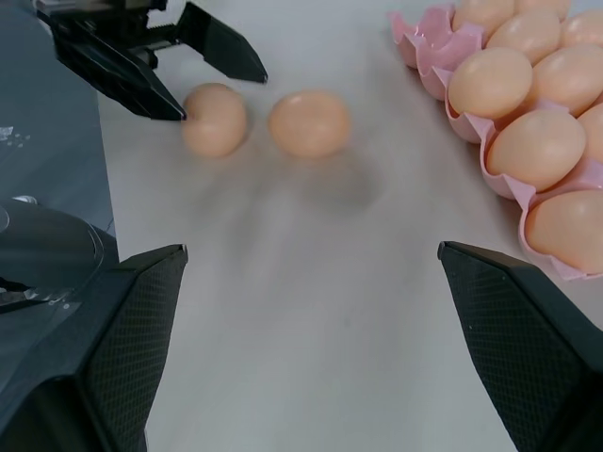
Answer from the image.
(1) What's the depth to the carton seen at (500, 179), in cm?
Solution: 20.1 cm
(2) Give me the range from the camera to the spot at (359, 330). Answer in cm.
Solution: 18.0 cm
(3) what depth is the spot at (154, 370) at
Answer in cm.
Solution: 7.8 cm
